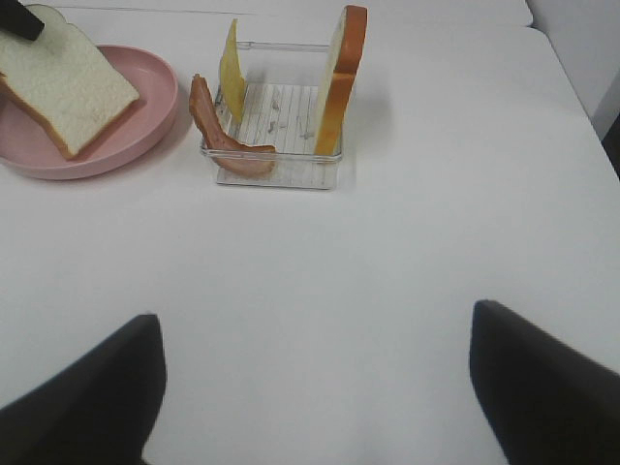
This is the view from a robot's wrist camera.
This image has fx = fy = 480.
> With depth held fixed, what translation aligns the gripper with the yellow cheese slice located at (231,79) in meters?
The move is 0.076 meters to the left and 0.022 meters up.
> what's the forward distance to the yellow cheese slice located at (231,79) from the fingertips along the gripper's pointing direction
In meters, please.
Looks like 0.441 meters.
